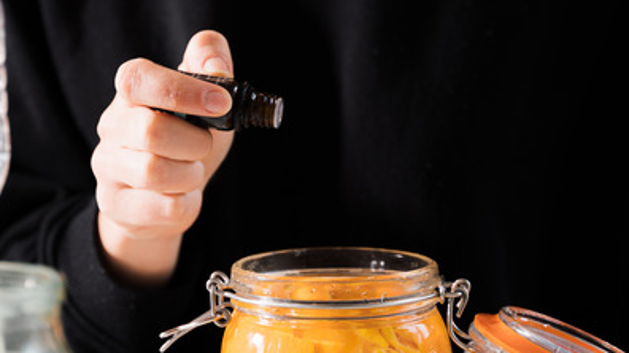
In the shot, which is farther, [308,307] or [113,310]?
[113,310]

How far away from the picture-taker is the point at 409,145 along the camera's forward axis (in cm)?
91

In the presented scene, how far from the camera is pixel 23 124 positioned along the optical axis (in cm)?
91

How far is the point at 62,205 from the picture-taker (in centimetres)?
85

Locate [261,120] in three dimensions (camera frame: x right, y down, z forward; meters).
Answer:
(-0.02, -0.03, 0.54)

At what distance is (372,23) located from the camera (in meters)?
0.91

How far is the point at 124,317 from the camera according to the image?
77cm

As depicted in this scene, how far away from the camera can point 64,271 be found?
0.79 m

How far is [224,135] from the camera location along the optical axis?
0.70m

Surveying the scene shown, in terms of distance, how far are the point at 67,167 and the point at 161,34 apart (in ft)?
0.42

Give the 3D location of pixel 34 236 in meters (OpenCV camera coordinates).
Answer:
(-0.21, 0.04, 0.86)

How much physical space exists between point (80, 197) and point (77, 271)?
0.11 m

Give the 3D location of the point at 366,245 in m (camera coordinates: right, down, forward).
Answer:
(0.04, 0.05, 0.91)

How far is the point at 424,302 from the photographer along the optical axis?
536 millimetres

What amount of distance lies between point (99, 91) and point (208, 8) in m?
0.11

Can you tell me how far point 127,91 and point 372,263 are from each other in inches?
5.8

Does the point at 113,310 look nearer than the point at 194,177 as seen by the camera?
No

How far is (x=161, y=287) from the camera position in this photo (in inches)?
30.8

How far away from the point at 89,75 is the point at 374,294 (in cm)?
44

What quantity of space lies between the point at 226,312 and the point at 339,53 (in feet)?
1.25
